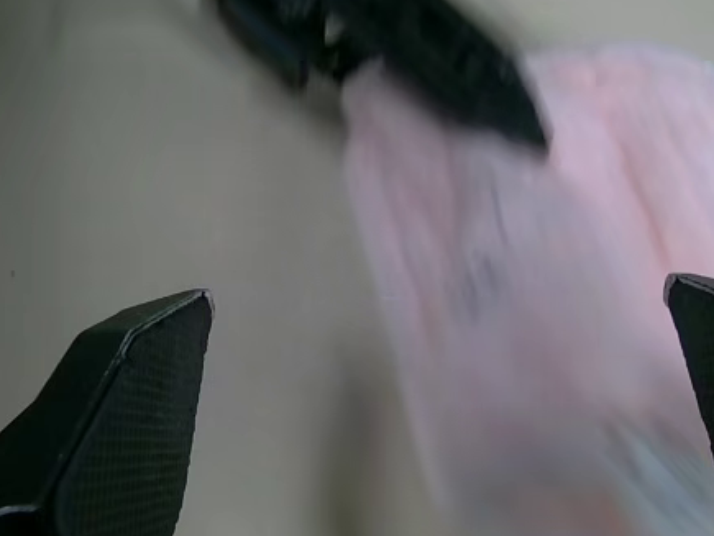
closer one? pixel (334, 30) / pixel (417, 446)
pixel (417, 446)
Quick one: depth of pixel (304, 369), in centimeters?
17.1 centimeters
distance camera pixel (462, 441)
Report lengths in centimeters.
16.3 centimeters
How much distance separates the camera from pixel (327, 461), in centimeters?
15.7 centimeters
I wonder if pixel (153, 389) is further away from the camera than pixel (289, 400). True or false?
false
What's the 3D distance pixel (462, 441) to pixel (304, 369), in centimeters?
4.5 centimeters
